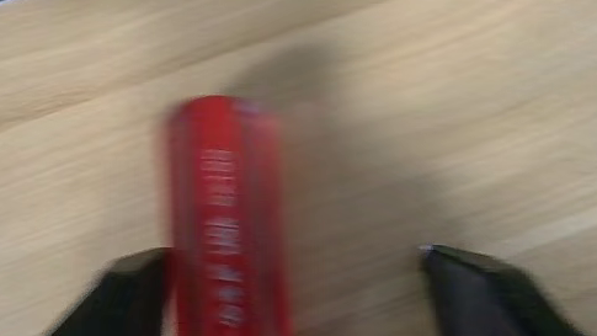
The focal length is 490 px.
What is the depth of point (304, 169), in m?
0.113
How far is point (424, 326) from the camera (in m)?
0.105
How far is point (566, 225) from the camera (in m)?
0.108
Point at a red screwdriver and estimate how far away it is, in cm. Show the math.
Pixel: (228, 296)
Edge pixels: (175, 288), (286, 281)
Size in pixels = √((286 - 175)² + (288 - 281)²) = 111 px
Physical size ≈ 2.2 cm
Depth = focal length × physical size / size in pixels = 490 × 2.2 / 111 = 9.7 cm
